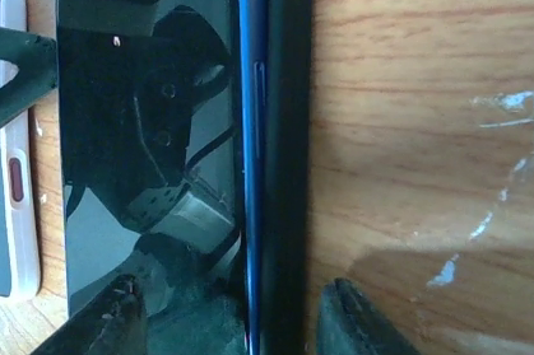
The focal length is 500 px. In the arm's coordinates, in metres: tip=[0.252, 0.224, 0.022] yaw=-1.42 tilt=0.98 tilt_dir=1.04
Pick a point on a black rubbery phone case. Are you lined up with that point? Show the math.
Black rubbery phone case: at (284, 237)
Going straight down, the gripper lands at: (236, 295)
Error right in the image ~ 0.007 m
Error up in the image ~ 0.011 m
Image right, in the arm's axes = (cos(yaw), sin(yaw)) = (cos(-1.42), sin(-1.42)) = (0.150, -0.989)
Image up, in the arm's axes = (-sin(yaw), cos(yaw)) = (0.989, 0.150)
Move = error right * image right + error up * image up = 0.007 * (0.150, -0.989) + 0.011 * (0.989, 0.150) = (0.012, -0.005) m
Goal = tip + move = (0.252, 0.224) + (0.012, -0.005) = (0.264, 0.219) m
Distance to move = sqrt(0.012**2 + (-0.005)**2) = 0.013 m
Lined up (within 0.02 m)? 0.013 < 0.02, so yes
